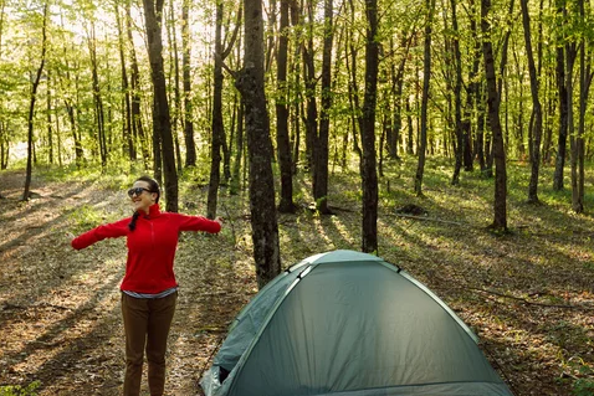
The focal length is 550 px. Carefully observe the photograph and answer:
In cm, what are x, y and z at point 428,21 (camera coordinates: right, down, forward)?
(332, -446, 1409)

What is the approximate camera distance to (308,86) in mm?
17754

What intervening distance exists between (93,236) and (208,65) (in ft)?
45.3

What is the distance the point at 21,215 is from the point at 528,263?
16359mm

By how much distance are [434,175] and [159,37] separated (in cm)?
1709

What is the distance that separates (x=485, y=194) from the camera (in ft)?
72.6

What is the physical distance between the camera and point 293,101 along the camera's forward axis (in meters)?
13.6

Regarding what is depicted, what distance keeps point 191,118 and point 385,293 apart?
65.6 feet

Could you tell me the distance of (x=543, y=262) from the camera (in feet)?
41.7

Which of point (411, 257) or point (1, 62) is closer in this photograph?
point (411, 257)

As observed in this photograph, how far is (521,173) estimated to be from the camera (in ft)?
91.2

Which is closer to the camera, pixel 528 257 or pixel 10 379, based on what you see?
pixel 10 379

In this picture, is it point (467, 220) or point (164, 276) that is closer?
point (164, 276)

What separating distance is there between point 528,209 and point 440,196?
335 centimetres

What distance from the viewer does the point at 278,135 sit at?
1767cm

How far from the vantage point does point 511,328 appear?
8.40 meters

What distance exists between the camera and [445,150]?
4446 centimetres

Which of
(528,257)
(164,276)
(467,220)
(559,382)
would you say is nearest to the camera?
(164,276)

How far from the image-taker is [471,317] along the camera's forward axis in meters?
8.96

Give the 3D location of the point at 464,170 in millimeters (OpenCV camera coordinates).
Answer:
(8902, -1450, 29480)

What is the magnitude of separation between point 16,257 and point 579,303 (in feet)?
41.0

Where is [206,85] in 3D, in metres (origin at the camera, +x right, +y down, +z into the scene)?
(-4.35, -5.45, 26.61)

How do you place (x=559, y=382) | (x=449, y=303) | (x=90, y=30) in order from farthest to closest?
(x=90, y=30)
(x=449, y=303)
(x=559, y=382)
